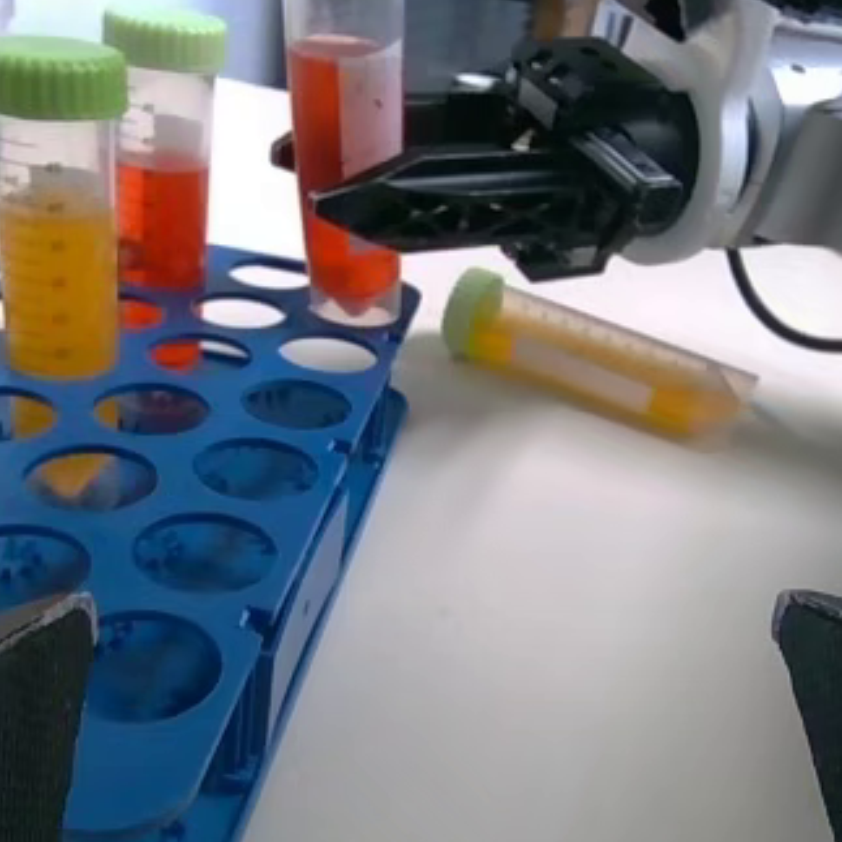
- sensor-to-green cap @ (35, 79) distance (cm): 22.7
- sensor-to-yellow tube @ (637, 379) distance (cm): 38.3
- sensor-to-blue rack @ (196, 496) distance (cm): 22.6
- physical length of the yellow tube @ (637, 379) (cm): 11.6
